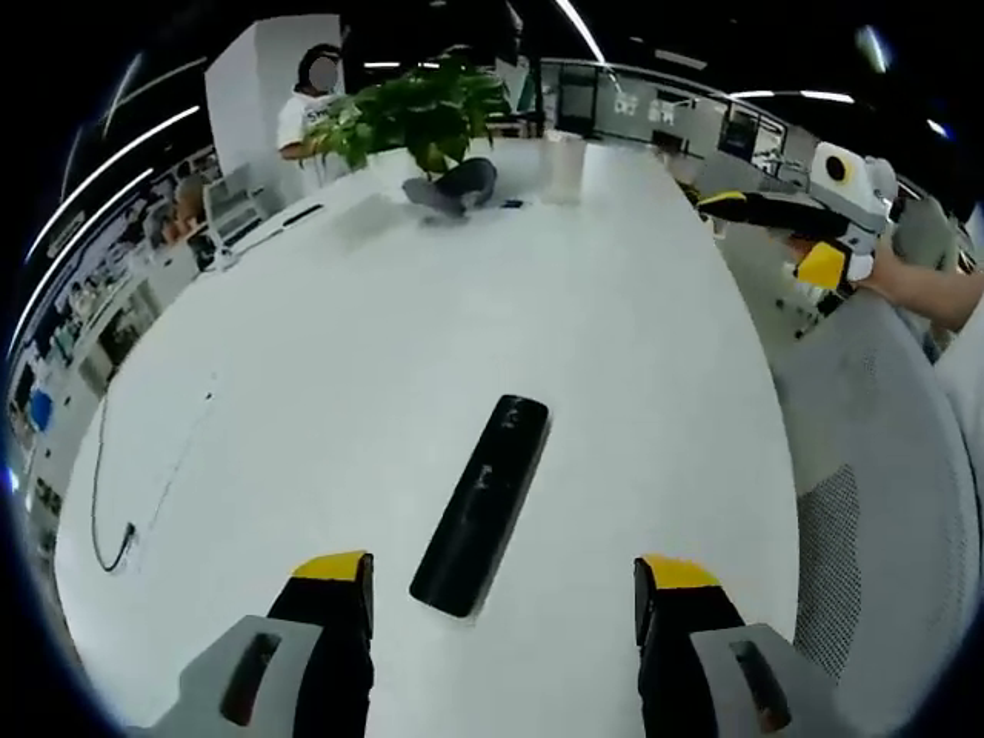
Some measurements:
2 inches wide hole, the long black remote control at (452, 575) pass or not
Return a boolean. True
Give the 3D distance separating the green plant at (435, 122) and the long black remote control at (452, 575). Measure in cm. Roughly 60.8 centimetres.
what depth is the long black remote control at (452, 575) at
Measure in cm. Somewhere near 16.4 centimetres.
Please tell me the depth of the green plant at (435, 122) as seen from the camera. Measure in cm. The green plant at (435, 122) sits about 39.3 centimetres away.
